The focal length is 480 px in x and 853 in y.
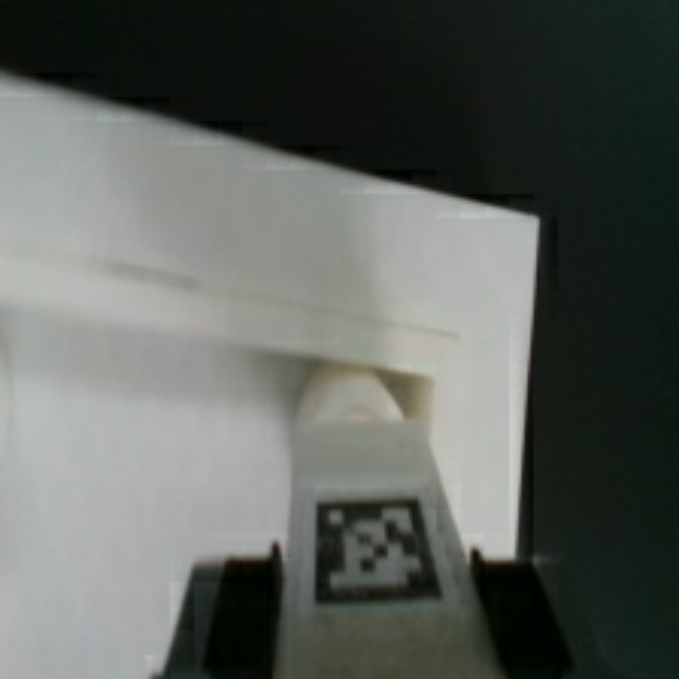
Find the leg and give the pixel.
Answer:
(371, 486)

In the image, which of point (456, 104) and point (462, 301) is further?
point (456, 104)

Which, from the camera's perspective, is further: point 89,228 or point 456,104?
point 456,104

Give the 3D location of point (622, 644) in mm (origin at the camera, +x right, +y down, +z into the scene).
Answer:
(100, 62, 172)

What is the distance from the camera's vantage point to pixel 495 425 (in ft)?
0.42

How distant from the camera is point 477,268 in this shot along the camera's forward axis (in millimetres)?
126

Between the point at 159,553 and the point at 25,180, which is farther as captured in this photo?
the point at 159,553

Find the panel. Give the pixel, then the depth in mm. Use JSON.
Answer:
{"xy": [183, 365], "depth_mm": 144}

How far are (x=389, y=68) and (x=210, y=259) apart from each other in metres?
0.07

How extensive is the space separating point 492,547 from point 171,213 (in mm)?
97

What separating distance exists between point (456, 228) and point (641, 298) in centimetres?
8.3

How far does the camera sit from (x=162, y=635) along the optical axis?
0.15 m

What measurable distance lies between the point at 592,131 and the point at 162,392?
5.71 inches

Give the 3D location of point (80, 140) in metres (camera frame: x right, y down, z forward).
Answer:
(-0.062, -0.025, 0.112)

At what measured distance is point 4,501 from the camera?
139 mm

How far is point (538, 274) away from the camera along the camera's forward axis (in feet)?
0.52

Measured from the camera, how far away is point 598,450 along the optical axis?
16.6 centimetres

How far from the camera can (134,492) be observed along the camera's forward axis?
0.14m

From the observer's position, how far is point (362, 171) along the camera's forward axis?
15.0 cm
